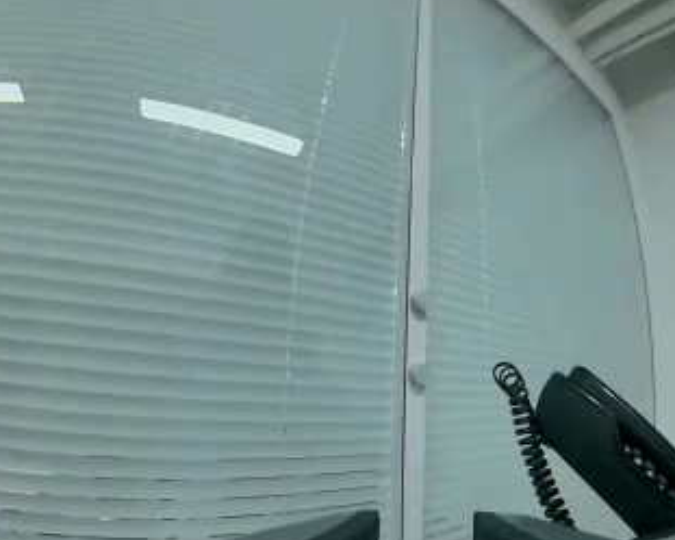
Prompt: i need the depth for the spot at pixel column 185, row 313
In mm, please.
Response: 365 mm.

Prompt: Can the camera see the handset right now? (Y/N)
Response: Y.

